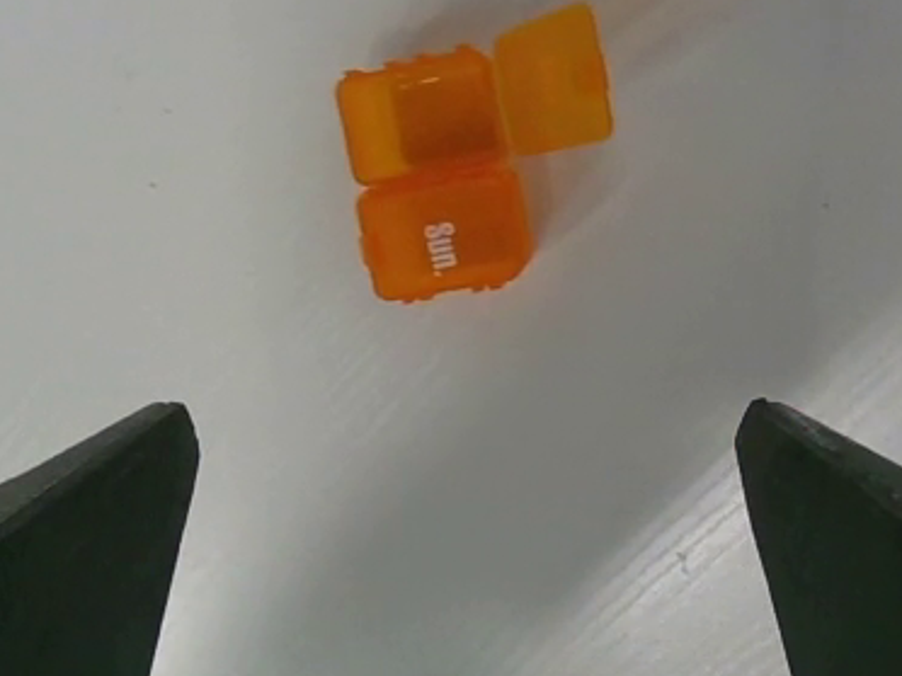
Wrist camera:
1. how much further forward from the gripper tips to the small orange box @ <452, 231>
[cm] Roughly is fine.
8 cm.
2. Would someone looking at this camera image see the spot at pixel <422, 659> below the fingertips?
Yes.
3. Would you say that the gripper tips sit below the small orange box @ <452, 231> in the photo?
Yes.
